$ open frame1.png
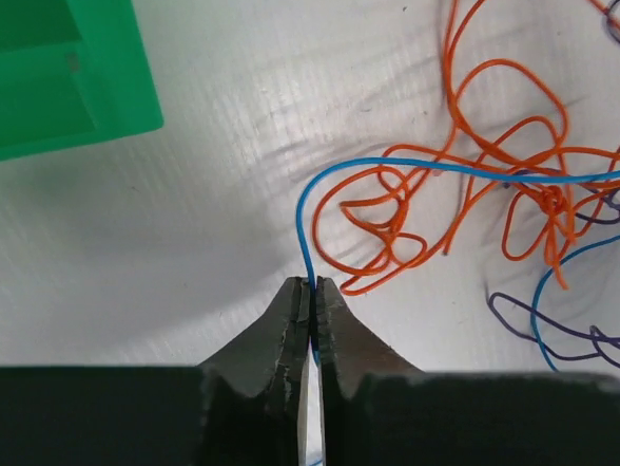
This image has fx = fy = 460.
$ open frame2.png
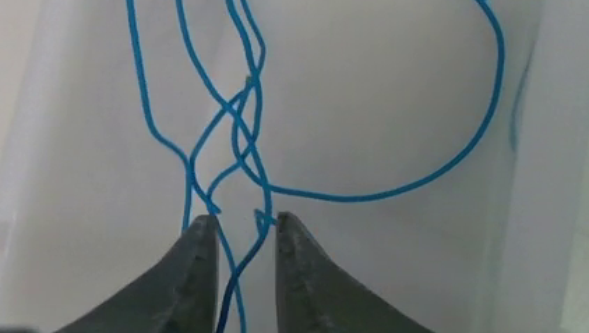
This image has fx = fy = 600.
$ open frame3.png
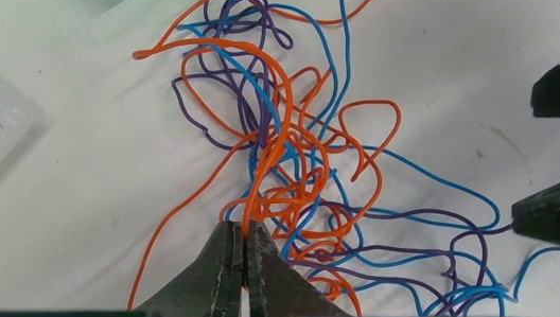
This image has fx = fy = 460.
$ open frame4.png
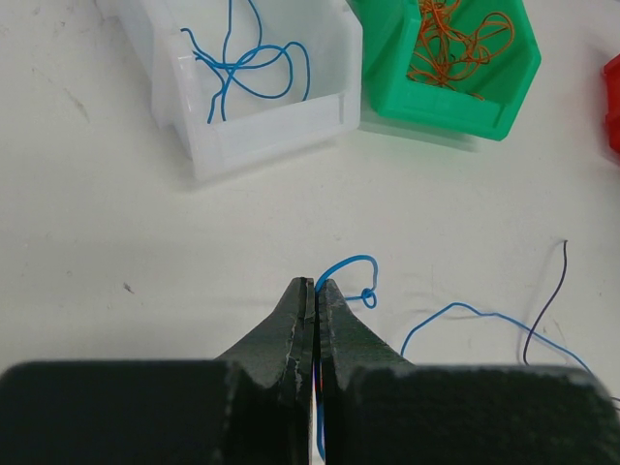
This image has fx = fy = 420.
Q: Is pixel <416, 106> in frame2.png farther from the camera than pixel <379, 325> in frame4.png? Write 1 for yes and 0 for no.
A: 0
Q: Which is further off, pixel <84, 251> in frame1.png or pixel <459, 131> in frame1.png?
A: pixel <459, 131> in frame1.png
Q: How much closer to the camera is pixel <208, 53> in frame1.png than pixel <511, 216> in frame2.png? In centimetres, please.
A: 3.4 cm
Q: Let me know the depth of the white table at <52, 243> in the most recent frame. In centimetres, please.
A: 22.8 cm
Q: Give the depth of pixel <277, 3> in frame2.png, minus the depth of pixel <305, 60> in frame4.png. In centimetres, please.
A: -9.4 cm
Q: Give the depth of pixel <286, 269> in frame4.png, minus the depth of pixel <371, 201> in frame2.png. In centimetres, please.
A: 8.3 cm
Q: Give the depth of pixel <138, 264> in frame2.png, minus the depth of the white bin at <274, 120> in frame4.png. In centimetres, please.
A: -5.6 cm
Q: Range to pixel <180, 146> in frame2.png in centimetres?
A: 20.3 cm
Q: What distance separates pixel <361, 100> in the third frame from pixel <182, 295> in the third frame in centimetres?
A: 16.9 cm
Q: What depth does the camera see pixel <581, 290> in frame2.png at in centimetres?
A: 16.9 cm
